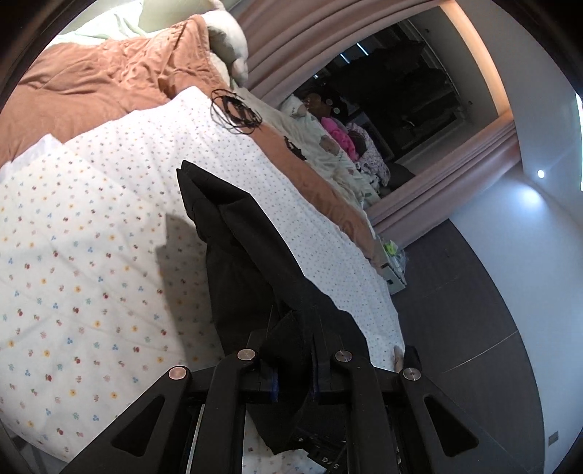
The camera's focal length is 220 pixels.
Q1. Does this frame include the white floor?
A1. no

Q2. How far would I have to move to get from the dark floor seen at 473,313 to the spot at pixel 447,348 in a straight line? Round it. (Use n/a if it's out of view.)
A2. 0.4 meters

